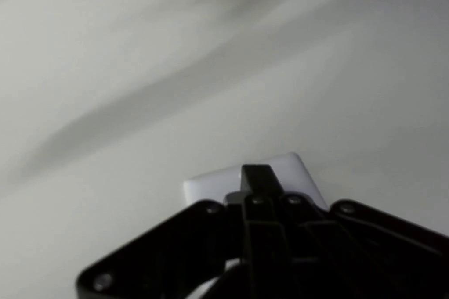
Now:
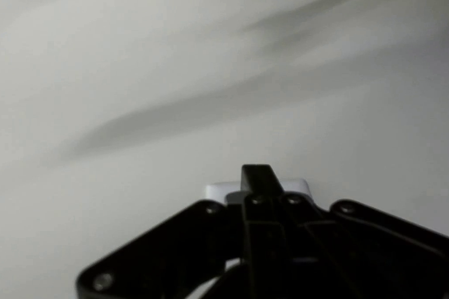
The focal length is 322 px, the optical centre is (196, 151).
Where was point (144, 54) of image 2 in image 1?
[91, 49]
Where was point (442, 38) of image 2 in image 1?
out of view
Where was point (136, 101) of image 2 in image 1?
[90, 102]
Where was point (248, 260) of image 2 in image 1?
on the gripper
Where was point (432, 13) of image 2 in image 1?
out of view
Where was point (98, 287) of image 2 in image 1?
on the gripper
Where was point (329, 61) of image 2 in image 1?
[296, 15]
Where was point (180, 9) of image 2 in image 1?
out of view
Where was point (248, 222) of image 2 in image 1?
on the gripper
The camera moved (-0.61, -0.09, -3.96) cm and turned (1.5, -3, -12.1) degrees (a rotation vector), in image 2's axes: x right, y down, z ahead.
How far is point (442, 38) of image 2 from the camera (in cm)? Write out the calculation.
In image 1: out of view, so can't triangulate
Depth ~ 35.4 cm
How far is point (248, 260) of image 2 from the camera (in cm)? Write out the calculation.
In image 1: it moves with the camera, so can't triangulate
Depth ~ 8.7 cm
